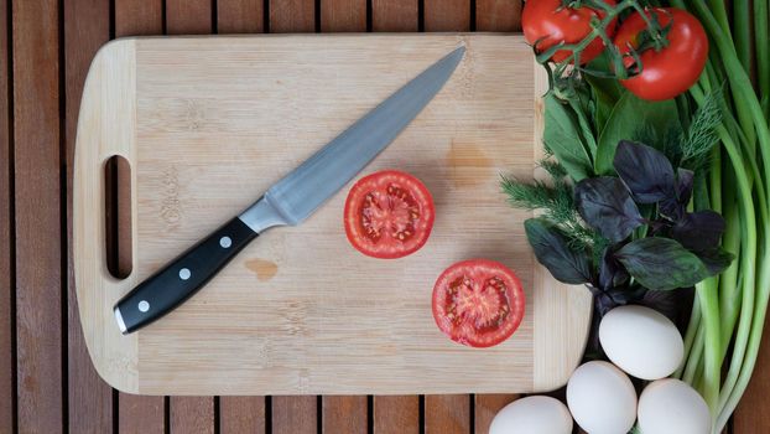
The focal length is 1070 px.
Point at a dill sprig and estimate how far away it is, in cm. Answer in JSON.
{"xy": [551, 203], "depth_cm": 71.7}
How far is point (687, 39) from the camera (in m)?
0.660
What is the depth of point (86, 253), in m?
0.744
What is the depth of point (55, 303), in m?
0.762
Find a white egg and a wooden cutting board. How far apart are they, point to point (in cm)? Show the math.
White egg: pixel (641, 341), depth ~ 68.2 cm
Wooden cutting board: pixel (312, 265), depth ~ 73.8 cm
Difference in the image plane ~ 21.9 cm
Depth difference = 73.8 - 68.2 = 5.6 cm
Distance = sqrt(difference in the image plane**2 + depth difference**2) = sqrt(21.9**2 + 5.6**2) = 22.6 cm
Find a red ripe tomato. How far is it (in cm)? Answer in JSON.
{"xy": [478, 303], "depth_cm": 71.1}
